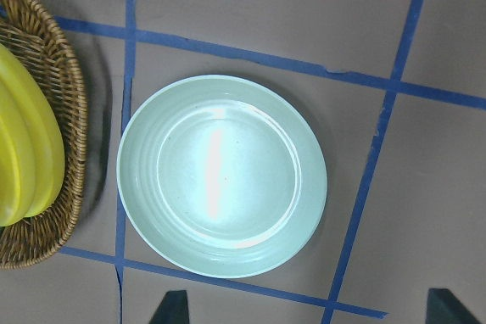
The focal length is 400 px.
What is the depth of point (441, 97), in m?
0.35
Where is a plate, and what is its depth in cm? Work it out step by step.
Pixel: (221, 170)
Endpoints: (117, 176), (326, 176)
Size in the image = 326 - 117 = 209 px
Real size ~ 19.7 cm
Depth = focal length * real size / size in the image = 400 * 19.7 / 209 = 37.7 cm
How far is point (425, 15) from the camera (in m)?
0.33
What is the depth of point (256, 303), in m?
0.45
